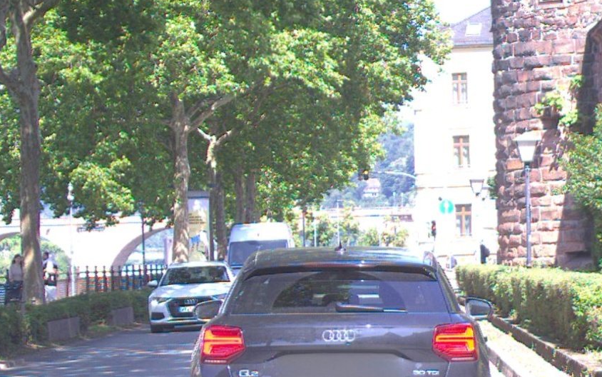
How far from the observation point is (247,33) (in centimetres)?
7972

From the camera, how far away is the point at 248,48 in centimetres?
7904

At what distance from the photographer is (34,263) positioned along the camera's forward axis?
2506 inches

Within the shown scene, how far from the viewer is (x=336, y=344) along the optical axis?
1358 centimetres

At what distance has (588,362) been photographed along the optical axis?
87.9 feet

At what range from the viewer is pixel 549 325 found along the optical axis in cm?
3521

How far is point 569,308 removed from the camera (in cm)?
3280

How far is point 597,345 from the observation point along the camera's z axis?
28.5 metres

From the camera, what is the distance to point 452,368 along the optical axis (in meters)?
13.6
